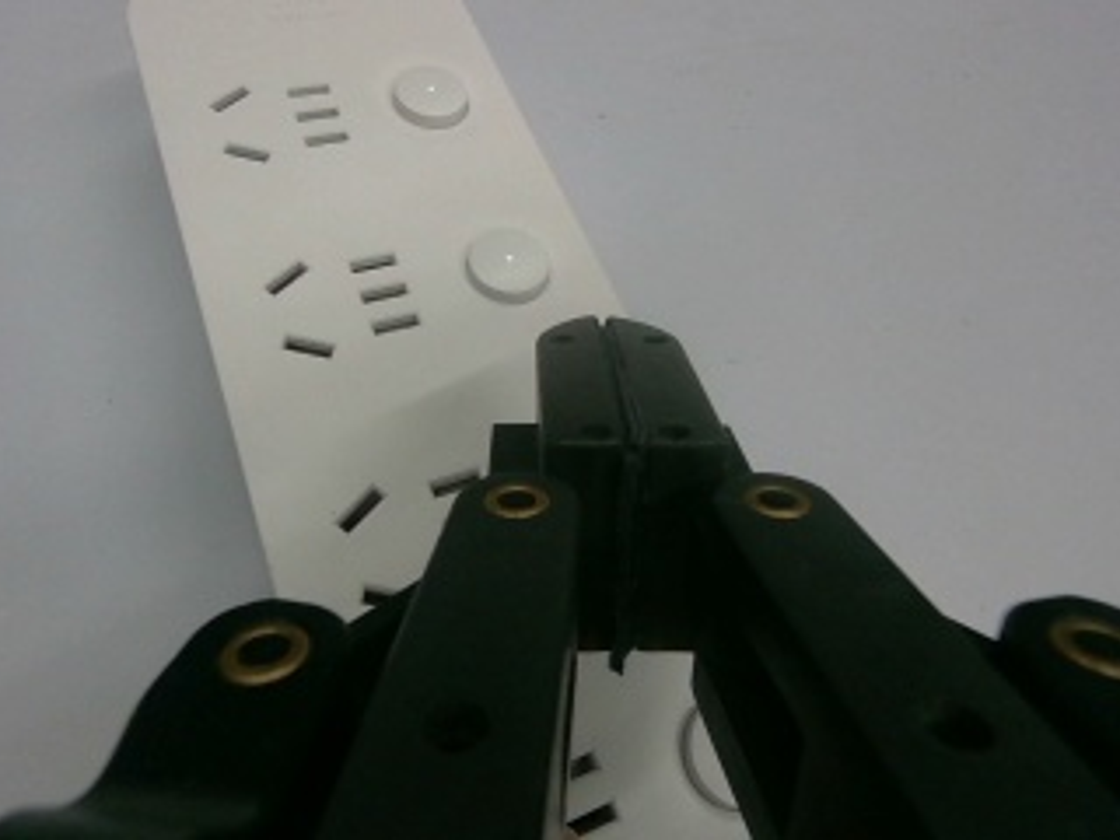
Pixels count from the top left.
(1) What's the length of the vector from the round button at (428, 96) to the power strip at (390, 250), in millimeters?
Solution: Estimated: 37 millimeters.
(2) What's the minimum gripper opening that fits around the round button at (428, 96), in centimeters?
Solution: About 1.4 centimeters across.
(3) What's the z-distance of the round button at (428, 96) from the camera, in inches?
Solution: The depth is 5.7 inches.
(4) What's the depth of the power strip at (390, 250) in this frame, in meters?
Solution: I'd say 0.129 meters.
